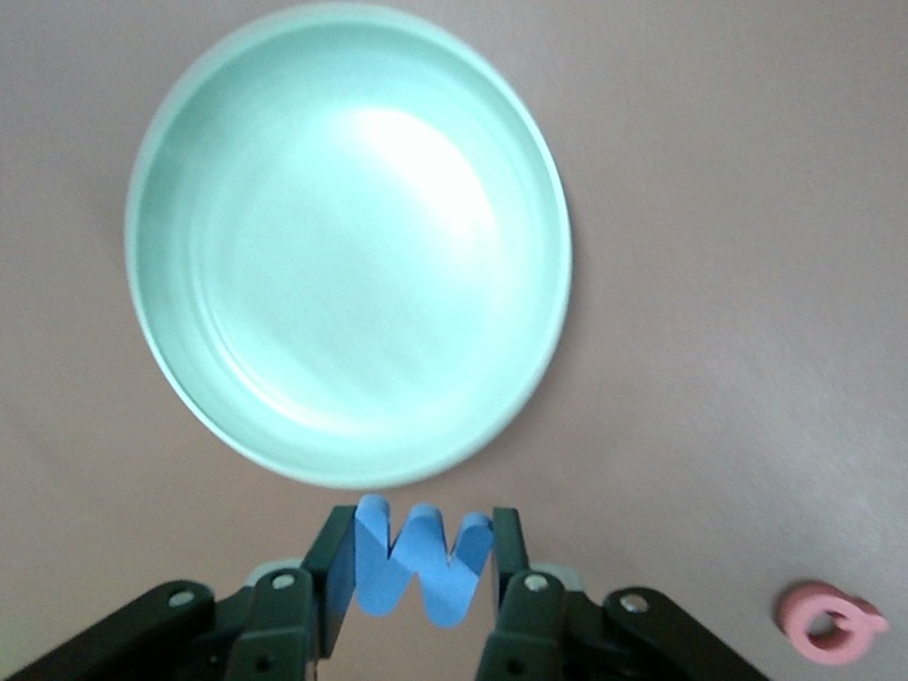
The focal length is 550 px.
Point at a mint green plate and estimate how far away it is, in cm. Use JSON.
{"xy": [348, 233], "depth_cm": 24.9}
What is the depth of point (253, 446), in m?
0.252
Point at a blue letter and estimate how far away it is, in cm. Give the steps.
Location: (449, 578)
Edges: (357, 552), (480, 574)
Apparent size = √((480 − 357)² + (574 − 552)²) = 125 px
Physical size ≈ 3.5 cm
Depth = focal length × physical size / apparent size = 550 × 3.5 / 125 = 15.4 cm
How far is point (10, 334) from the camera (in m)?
0.300
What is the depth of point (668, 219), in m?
0.229
